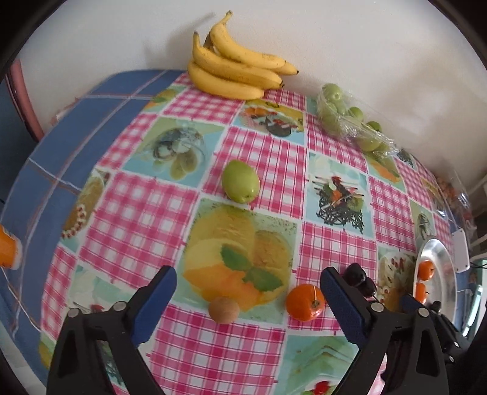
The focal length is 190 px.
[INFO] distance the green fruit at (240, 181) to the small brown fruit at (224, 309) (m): 0.12
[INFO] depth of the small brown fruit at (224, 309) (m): 0.14
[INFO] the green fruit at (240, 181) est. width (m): 0.04
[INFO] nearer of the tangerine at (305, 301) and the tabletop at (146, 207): tangerine
